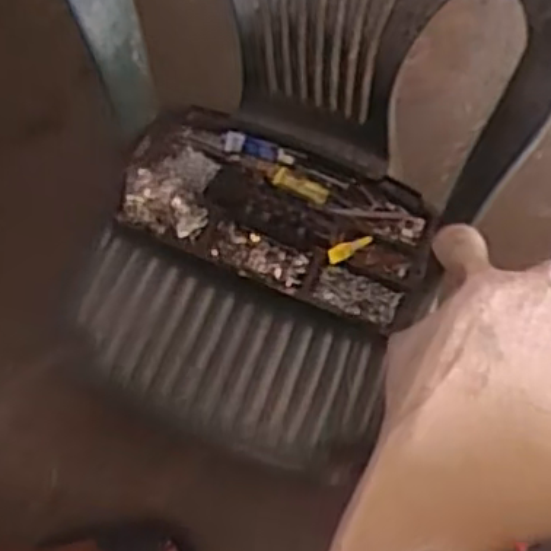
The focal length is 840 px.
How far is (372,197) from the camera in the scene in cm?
98.8

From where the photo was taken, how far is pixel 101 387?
40.51 inches

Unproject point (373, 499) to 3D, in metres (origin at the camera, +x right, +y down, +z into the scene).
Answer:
(0.069, 0.157, 0.604)

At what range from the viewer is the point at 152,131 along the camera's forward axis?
1.016m

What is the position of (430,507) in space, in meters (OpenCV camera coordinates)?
(0.109, 0.163, 0.604)

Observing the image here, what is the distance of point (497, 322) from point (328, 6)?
340 mm

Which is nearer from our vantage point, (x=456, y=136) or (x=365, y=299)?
(x=365, y=299)

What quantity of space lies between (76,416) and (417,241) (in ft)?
2.240

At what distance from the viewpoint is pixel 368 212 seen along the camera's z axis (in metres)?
0.988

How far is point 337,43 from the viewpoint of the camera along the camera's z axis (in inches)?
32.26

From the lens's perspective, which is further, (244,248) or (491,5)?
(491,5)

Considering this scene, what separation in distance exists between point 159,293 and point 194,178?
17.1 cm

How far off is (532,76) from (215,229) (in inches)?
16.86

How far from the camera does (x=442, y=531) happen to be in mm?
602

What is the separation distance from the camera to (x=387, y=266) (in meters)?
0.976

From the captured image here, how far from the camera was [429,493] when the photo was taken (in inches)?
23.80

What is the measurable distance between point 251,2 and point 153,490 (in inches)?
32.16

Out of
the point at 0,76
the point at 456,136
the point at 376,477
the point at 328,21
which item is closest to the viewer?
the point at 376,477

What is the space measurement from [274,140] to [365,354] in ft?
0.909

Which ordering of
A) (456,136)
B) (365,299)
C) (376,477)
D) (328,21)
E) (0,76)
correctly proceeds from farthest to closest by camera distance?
1. (0,76)
2. (456,136)
3. (365,299)
4. (328,21)
5. (376,477)

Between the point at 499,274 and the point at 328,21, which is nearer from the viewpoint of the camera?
the point at 499,274

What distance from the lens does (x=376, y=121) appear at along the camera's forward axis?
3.162 ft

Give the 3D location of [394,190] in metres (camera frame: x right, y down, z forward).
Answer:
(0.140, -0.100, 0.983)
